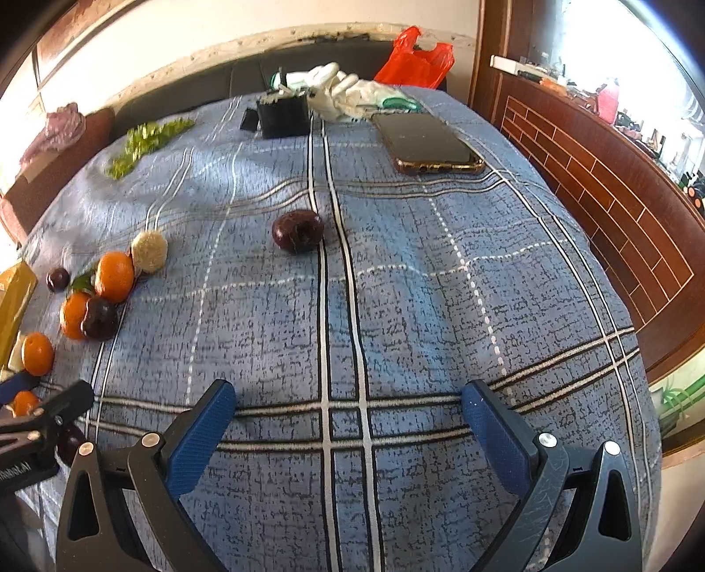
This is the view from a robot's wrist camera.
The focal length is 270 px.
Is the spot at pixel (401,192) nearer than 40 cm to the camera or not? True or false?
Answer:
true
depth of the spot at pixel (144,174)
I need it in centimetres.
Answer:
25 cm
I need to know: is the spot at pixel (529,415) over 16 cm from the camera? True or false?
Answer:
false
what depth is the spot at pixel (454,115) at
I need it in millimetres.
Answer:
274 mm
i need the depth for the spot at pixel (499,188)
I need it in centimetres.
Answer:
17 cm
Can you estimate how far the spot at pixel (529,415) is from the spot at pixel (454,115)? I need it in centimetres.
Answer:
35 cm
